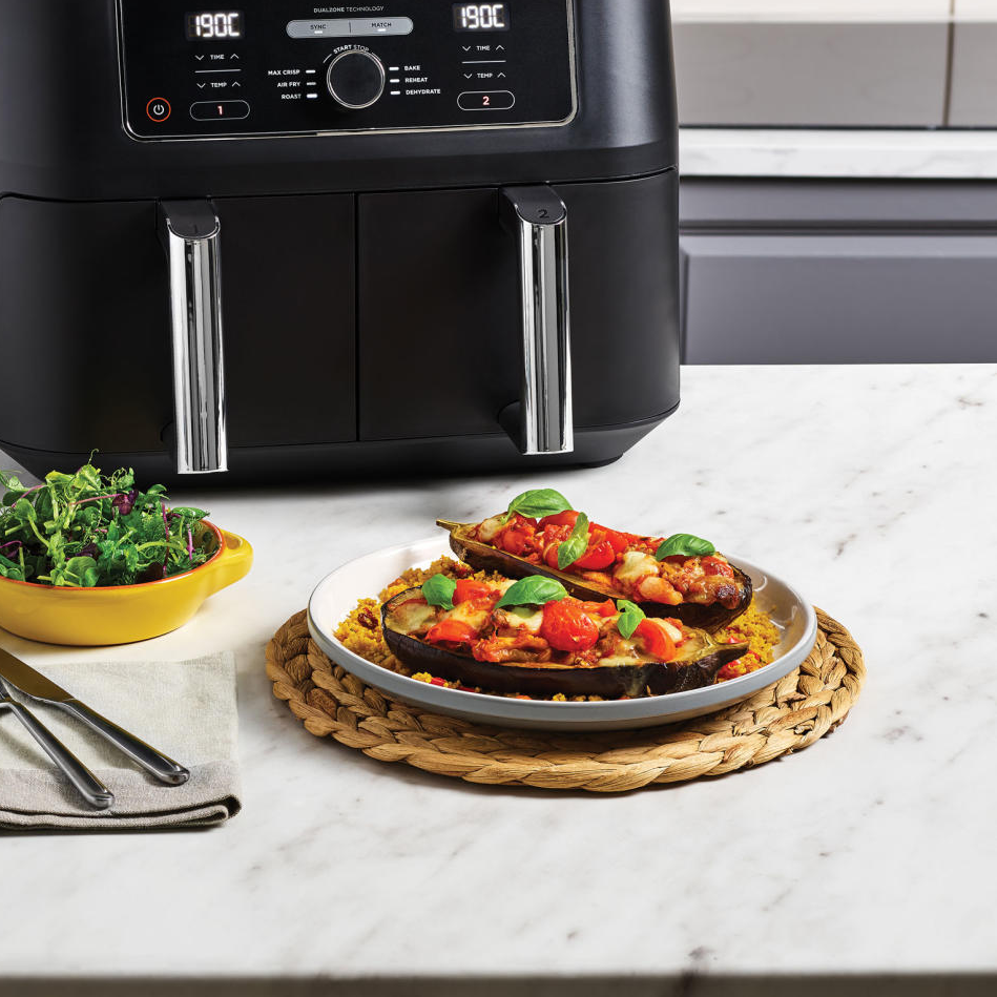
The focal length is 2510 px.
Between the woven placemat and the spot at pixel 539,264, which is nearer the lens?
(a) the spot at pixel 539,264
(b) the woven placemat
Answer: (b) the woven placemat
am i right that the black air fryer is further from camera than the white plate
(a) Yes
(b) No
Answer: (a) Yes
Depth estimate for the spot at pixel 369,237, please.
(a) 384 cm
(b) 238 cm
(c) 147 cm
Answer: (c) 147 cm
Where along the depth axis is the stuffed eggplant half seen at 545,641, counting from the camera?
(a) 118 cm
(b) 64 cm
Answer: (a) 118 cm
